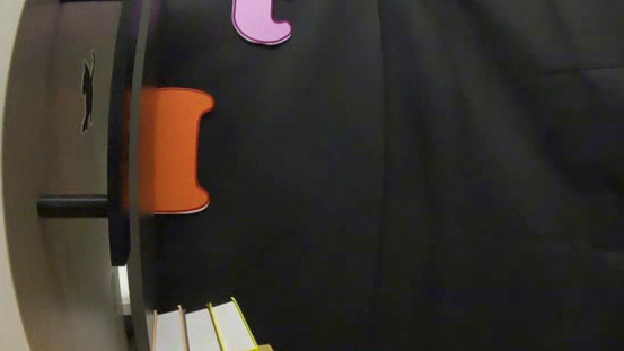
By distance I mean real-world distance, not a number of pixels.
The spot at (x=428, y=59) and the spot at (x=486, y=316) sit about 25.4 inches from each other.
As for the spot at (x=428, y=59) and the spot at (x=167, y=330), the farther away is the spot at (x=428, y=59).
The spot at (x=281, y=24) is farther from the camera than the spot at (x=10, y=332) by 25.9 inches.
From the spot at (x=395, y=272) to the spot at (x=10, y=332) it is 32.3 inches.
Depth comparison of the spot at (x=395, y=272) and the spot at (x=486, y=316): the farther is the spot at (x=395, y=272).
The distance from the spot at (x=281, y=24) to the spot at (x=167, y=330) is 27.3 inches.
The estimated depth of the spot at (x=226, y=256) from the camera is 26.8 inches.
